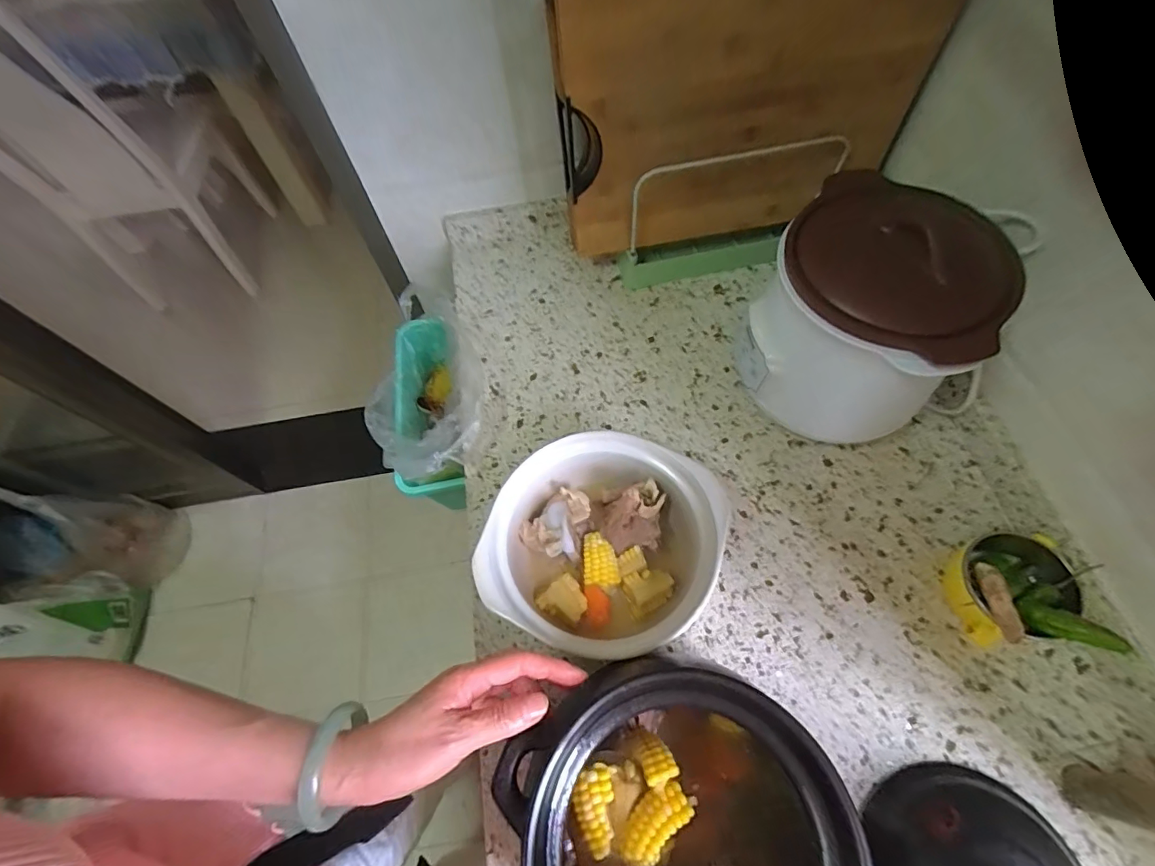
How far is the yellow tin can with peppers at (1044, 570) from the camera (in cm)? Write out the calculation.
Edges: (949, 609), (1067, 562)
Physical size ≈ 12.1 cm
Apparent size = √((1067 − 949)² + (609 − 562)²) = 127 px
Focal length ≈ 490 px
Distance = focal length × physical size ÷ apparent size = 490 × 12.1 ÷ 127 = 46.7 cm
